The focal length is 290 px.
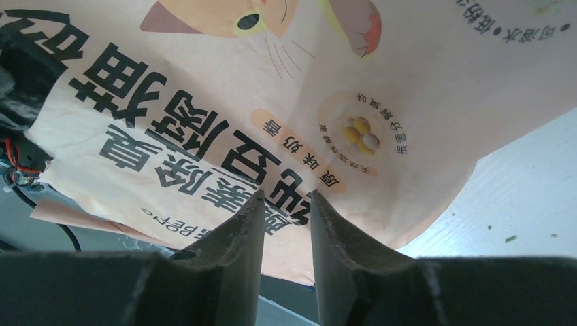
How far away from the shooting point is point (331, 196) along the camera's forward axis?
14.7 cm

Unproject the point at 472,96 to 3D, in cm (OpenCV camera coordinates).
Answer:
(7.5, -2.8, 12.0)

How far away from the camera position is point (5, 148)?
288 millimetres

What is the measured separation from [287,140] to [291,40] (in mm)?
43

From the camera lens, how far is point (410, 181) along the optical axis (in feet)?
0.472

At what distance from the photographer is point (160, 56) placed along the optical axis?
119 millimetres

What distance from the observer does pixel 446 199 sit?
0.488ft

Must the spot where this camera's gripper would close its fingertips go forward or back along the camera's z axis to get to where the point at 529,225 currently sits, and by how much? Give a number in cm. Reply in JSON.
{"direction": "forward", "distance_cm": 2.4}

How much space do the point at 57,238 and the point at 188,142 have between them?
0.425 metres

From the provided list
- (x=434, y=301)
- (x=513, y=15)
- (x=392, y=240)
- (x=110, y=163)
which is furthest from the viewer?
(x=392, y=240)

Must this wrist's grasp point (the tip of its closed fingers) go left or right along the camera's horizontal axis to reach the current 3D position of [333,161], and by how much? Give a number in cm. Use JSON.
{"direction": "right", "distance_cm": 2.2}

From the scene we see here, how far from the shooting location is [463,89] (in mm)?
119

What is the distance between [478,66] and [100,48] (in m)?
0.148

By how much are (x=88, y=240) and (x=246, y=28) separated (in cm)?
40.1

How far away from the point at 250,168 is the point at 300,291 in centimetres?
20.0

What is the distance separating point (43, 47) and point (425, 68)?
0.146 meters

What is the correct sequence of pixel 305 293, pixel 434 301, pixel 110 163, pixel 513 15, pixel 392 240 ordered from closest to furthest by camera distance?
pixel 434 301 < pixel 513 15 < pixel 110 163 < pixel 392 240 < pixel 305 293

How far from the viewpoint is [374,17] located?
0.113m

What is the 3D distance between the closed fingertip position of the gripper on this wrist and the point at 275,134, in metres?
0.034

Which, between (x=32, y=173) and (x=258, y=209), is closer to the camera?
(x=258, y=209)

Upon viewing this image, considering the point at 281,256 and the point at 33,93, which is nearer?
the point at 33,93

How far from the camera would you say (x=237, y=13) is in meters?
0.118

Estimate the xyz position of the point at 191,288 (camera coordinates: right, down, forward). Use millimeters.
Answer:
(-15, 19, 45)

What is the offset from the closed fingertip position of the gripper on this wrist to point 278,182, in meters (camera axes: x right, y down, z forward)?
(-0.004, -0.008, -0.006)

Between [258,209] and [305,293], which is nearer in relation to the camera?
[258,209]

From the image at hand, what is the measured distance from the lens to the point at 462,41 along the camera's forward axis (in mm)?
110

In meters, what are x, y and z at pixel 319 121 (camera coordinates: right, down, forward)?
(0.013, -0.019, 0.132)
